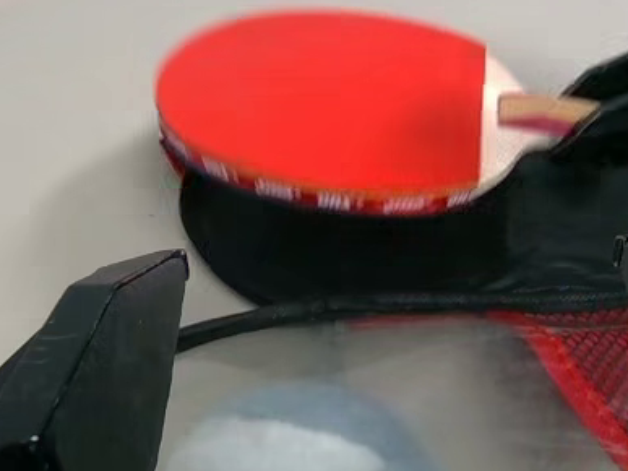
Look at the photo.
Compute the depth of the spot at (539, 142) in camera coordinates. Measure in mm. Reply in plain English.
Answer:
It's roughly 254 mm from the lens.
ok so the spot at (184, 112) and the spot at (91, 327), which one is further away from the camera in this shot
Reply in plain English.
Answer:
The spot at (184, 112) lies farther out.
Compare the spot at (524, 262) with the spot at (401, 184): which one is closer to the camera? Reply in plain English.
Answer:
That would be the spot at (401, 184).
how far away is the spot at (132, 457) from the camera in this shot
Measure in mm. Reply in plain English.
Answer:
Close to 79 mm.
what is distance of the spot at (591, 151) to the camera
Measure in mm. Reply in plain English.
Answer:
It's 244 mm away.
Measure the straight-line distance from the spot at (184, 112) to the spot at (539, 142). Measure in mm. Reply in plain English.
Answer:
145 mm
